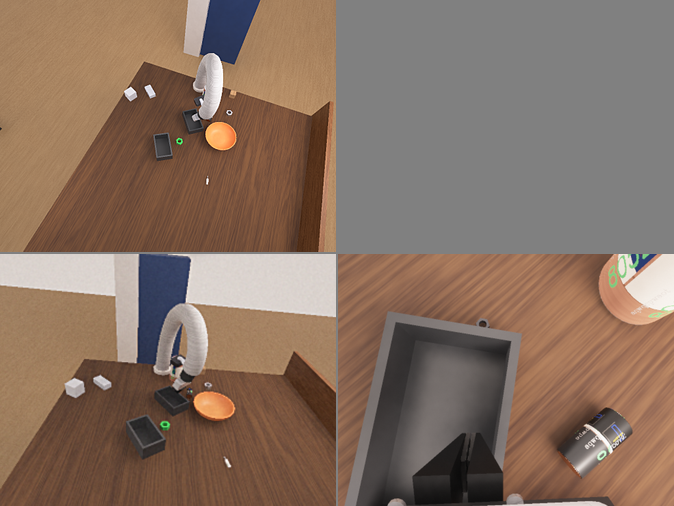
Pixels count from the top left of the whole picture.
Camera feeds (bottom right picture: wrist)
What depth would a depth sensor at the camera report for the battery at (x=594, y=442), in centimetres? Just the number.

16.0

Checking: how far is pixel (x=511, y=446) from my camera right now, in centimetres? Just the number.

18.0

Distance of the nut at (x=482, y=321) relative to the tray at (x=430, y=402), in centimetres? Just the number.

7.6

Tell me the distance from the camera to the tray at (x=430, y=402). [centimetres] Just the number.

17.6

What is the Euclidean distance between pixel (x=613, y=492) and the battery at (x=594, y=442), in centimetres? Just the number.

5.6

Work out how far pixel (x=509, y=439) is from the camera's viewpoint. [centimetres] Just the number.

18.0

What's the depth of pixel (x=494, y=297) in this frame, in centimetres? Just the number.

19.2

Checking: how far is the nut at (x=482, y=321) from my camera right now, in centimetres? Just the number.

18.6

